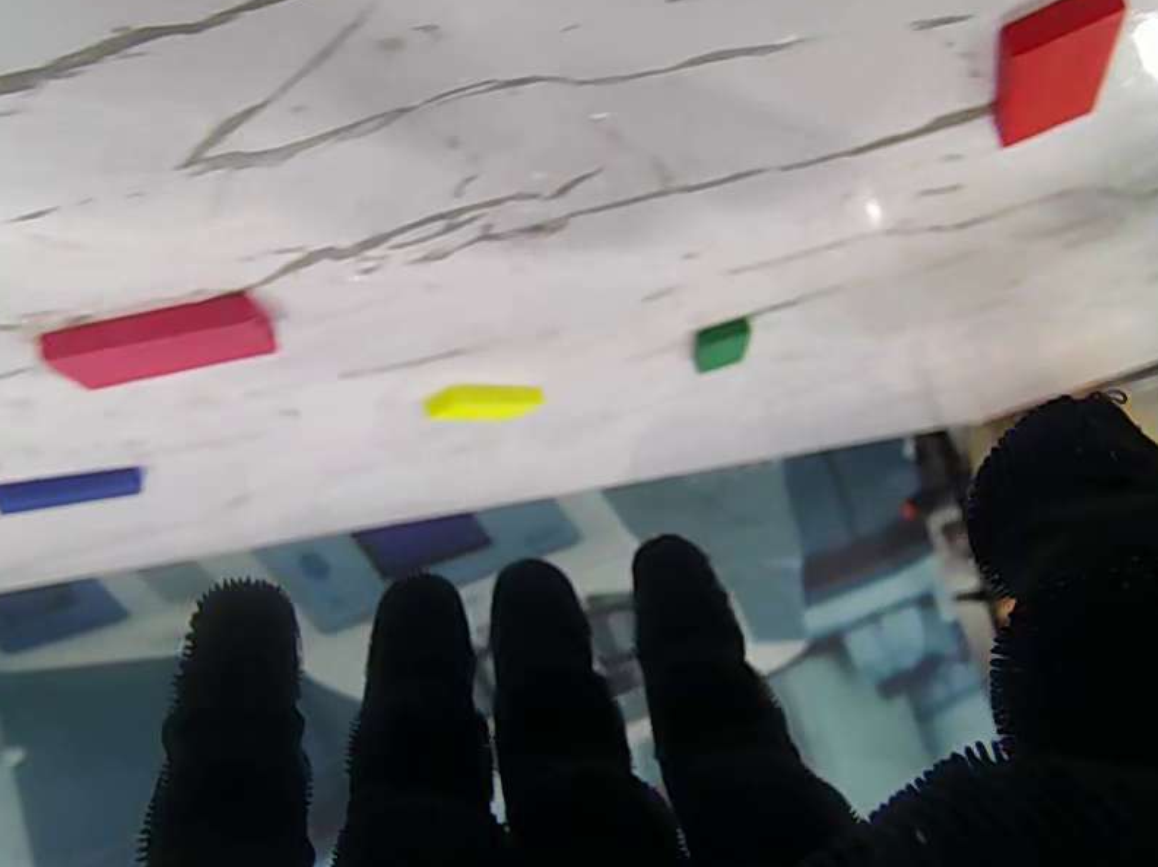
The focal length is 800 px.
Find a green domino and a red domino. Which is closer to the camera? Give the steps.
Green domino: pixel (713, 359), depth ≈ 31.0 cm
Red domino: pixel (161, 342), depth ≈ 16.5 cm
Depths: 16.5 < 31.0
Answer: red domino
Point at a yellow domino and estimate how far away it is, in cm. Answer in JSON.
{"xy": [472, 400], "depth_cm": 28.5}
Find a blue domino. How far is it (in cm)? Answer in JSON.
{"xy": [110, 483], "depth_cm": 26.8}
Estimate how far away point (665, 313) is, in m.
0.241
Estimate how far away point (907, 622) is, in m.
1.099
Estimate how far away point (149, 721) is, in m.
0.593
